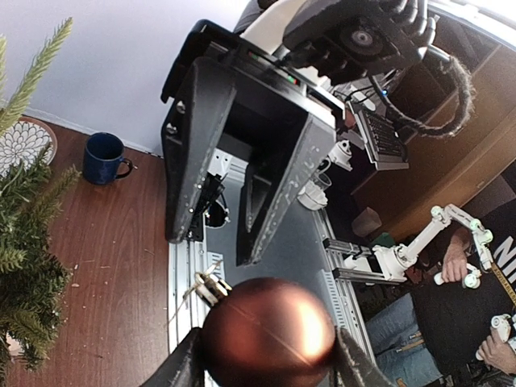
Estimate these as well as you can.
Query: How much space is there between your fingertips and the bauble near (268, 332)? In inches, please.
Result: approximately 1.0 in
